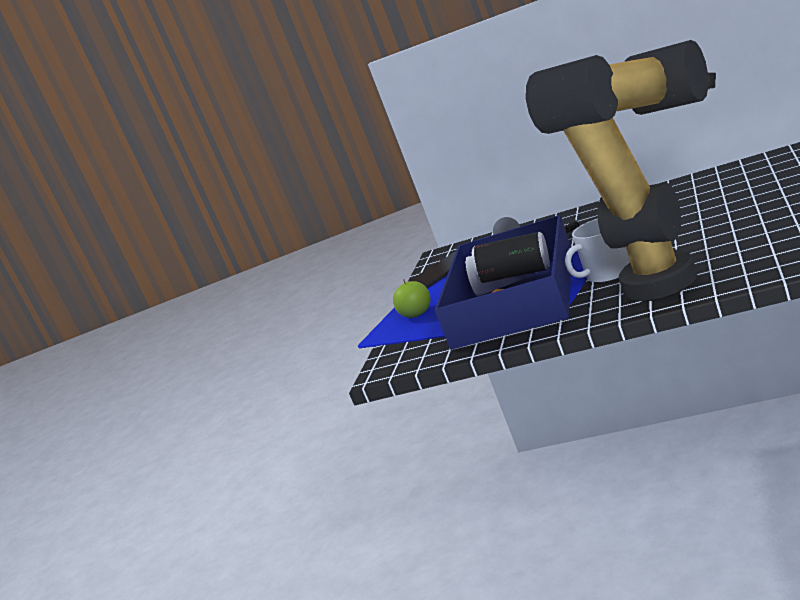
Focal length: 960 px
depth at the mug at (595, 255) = 1.58 m.
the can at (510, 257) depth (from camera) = 1.62 m.
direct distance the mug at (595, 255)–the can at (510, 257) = 0.14 m.
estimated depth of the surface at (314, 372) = 3.56 m.
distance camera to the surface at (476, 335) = 1.56 m.
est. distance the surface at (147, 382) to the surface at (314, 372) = 1.02 m.
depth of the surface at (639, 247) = 1.46 m.
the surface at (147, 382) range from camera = 4.20 m.
